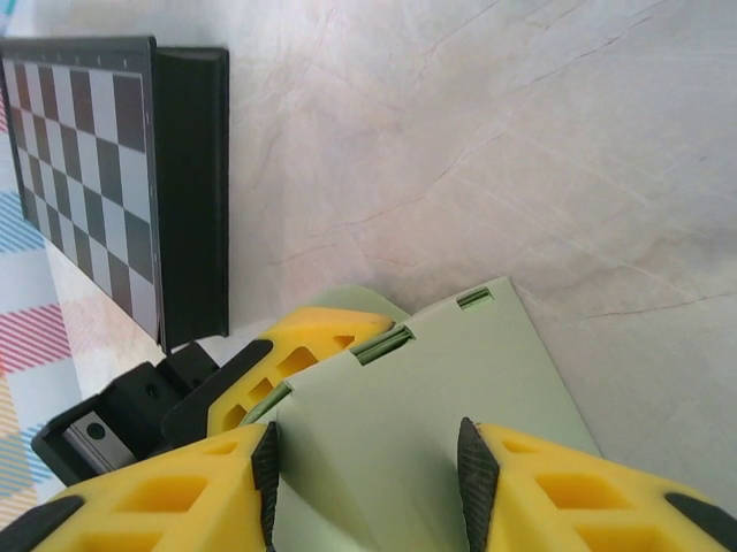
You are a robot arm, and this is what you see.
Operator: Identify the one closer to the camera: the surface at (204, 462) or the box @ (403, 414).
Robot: Looks like the surface at (204, 462).
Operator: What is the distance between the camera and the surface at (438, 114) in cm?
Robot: It's about 16.5 cm away.
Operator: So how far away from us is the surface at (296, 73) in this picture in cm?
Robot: 21.3 cm or so.
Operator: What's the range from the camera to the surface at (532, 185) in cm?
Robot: Approximately 14.7 cm.
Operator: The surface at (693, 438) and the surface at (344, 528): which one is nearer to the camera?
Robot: The surface at (344, 528) is in front.
